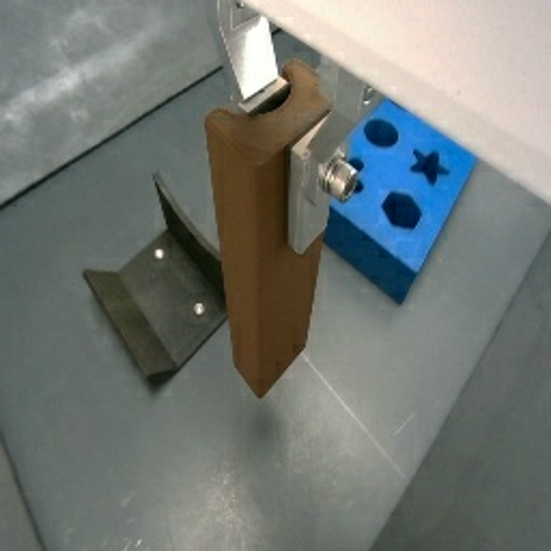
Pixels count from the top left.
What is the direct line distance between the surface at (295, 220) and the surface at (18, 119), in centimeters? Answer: about 46.2 cm
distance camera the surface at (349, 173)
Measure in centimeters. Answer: about 11.9 cm
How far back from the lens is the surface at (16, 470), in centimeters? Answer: about 29.9 cm
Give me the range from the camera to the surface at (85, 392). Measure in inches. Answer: about 12.9 in
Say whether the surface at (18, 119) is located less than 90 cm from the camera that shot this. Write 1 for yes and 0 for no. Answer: 1
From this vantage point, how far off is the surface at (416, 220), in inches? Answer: about 14.7 in
